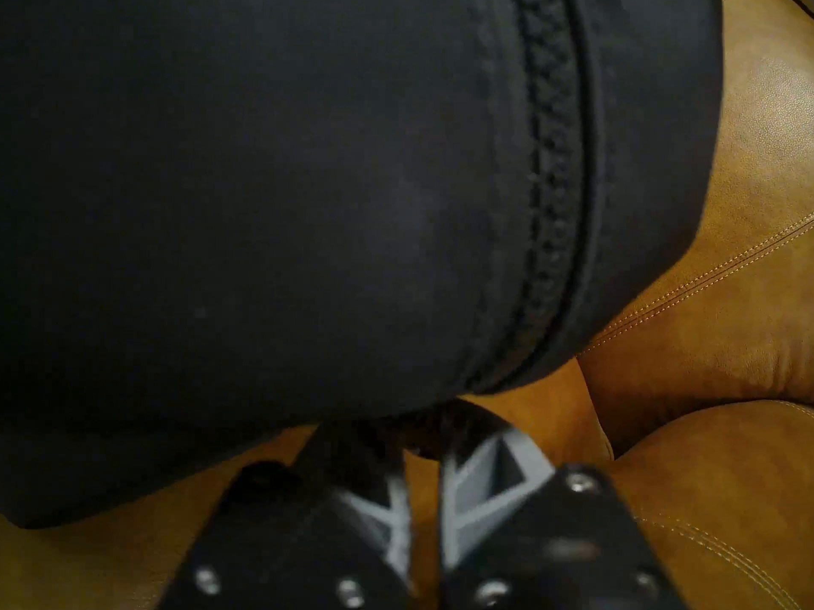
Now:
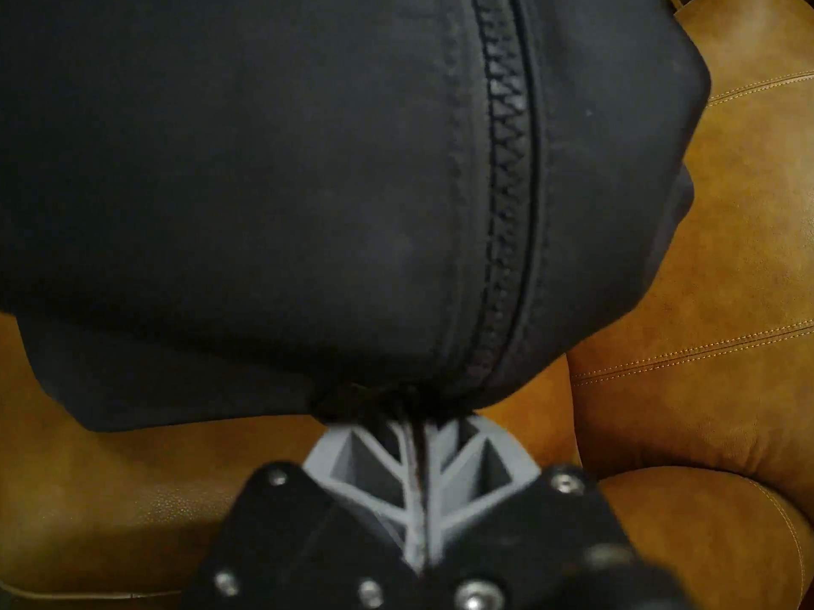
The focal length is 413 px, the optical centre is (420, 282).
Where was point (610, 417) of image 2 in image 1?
[623, 377]
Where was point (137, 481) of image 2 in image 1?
[109, 584]
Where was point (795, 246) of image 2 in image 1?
[758, 156]
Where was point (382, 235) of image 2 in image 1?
moved
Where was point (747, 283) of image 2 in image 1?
[723, 203]
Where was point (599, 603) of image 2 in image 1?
on the gripper
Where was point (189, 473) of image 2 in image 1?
[171, 560]
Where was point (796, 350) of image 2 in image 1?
[791, 256]
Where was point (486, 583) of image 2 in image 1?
on the gripper
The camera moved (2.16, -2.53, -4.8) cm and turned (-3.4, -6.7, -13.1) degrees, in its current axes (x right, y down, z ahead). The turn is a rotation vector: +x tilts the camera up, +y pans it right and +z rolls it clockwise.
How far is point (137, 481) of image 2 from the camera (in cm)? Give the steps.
Match in image 1: (109, 584)
Lens distortion: too large to triangulate
Depth ~ 21.5 cm
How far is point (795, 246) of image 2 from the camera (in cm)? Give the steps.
Match in image 1: (758, 156)
Lens distortion: too large to triangulate
Depth ~ 36.9 cm
